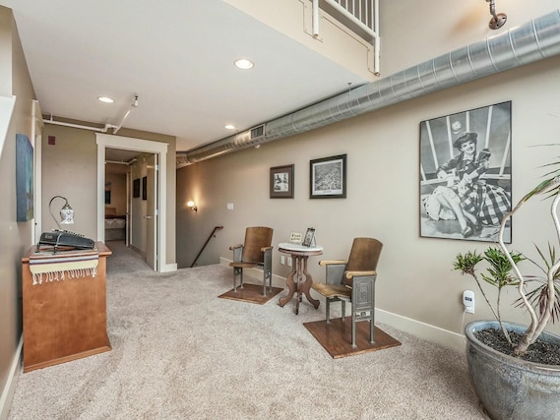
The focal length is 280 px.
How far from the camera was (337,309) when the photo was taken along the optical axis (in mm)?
3373

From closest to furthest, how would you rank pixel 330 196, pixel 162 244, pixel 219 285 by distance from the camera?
pixel 330 196
pixel 219 285
pixel 162 244

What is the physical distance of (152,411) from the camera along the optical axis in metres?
1.67

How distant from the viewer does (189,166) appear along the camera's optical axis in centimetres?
729

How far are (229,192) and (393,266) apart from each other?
3.62 metres

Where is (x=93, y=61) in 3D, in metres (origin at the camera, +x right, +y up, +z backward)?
(-1.62, 1.30, -2.51)

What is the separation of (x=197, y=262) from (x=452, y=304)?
5.56m

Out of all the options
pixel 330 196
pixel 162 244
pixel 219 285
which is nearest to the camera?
pixel 330 196

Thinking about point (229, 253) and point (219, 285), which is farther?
point (229, 253)

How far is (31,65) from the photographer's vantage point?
2595 mm

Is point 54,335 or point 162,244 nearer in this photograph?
point 54,335

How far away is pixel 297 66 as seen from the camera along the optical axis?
98.8 inches

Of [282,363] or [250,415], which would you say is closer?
[250,415]

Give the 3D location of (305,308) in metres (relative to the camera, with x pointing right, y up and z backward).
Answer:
(0.31, -1.18, -3.38)

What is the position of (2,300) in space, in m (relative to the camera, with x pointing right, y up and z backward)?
(-1.66, -0.54, -1.73)

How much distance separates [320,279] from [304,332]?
3.86 feet

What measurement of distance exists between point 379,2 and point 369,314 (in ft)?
10.4

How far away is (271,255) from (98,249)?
6.75ft

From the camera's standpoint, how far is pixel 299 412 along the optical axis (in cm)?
167

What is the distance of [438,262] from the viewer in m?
2.56

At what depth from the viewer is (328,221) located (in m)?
3.66

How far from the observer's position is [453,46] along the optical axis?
238 cm

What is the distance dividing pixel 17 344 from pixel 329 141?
3.56 meters
